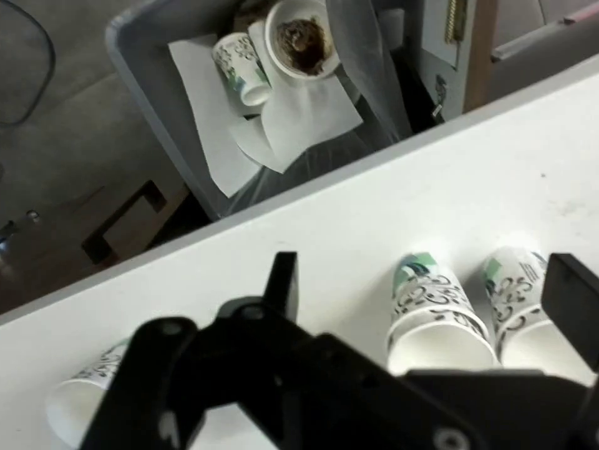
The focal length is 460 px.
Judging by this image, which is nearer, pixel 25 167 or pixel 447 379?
pixel 447 379

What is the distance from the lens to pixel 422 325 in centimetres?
34.9

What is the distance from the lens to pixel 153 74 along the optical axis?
0.786 metres

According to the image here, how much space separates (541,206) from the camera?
42.9 centimetres

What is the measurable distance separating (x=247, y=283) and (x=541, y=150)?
1.075 feet

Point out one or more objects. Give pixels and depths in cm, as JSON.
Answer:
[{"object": "stacks", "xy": [430, 290], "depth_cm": 39.1}]

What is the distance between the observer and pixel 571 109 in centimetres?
38.2

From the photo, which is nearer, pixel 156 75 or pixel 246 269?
pixel 246 269

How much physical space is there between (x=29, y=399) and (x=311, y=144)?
614mm

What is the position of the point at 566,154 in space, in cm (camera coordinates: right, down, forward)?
(24.4, -6.5, 40.1)

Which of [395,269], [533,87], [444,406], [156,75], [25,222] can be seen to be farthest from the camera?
[25,222]

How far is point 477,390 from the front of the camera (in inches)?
3.47

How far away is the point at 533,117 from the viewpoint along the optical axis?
39.0cm

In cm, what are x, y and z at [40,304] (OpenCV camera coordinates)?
(-31.7, 9.8, 59.0)

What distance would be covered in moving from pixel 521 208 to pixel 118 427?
43.3cm

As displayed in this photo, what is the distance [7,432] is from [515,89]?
0.817 m

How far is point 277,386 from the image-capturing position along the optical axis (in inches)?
3.90

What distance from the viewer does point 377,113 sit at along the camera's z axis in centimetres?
79.6
